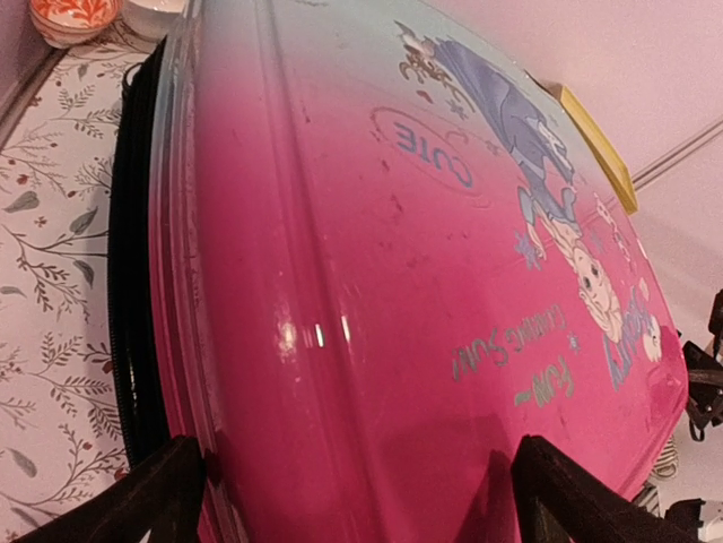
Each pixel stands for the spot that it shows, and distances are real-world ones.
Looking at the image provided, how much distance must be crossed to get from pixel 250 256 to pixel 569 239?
0.17 metres

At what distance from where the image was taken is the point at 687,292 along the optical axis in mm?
683

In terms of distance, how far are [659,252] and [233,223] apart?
1.04m

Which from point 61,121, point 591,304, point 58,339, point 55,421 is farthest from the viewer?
point 61,121

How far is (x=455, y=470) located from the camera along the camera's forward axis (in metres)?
0.08

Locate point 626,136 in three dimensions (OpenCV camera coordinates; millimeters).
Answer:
(605, -293, 689)

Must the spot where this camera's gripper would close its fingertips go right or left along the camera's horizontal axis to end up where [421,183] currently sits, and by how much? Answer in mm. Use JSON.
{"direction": "right", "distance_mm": 21}

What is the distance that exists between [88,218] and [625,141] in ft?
3.21

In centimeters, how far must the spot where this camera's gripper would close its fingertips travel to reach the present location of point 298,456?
3.0

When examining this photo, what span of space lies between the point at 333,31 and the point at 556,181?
15.4cm

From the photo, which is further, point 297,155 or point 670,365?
point 670,365

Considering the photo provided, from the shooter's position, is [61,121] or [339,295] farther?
[61,121]

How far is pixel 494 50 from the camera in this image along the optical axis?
29.7cm

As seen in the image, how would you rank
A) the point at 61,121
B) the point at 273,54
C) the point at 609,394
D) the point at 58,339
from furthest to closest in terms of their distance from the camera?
1. the point at 61,121
2. the point at 58,339
3. the point at 609,394
4. the point at 273,54

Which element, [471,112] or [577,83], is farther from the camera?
[577,83]

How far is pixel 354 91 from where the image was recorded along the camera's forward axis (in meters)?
0.13

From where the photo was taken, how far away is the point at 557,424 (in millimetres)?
111

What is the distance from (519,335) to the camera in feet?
0.39

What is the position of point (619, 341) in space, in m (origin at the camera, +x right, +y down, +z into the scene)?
(0.138, 0.039, 0.169)

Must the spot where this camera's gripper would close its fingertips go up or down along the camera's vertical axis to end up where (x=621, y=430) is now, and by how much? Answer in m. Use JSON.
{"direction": "down", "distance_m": 0.024}

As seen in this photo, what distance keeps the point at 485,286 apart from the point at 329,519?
3.29 inches

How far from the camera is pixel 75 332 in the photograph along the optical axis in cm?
22.8

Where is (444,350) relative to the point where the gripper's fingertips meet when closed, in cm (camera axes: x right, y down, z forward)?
(2.3, -3.0, 0.5)

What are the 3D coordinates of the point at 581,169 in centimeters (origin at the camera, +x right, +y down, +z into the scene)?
(17.8, -7.8, 26.5)

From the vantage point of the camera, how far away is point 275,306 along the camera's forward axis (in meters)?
0.08

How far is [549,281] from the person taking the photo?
14.6 centimetres

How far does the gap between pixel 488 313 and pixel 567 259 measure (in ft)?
0.27
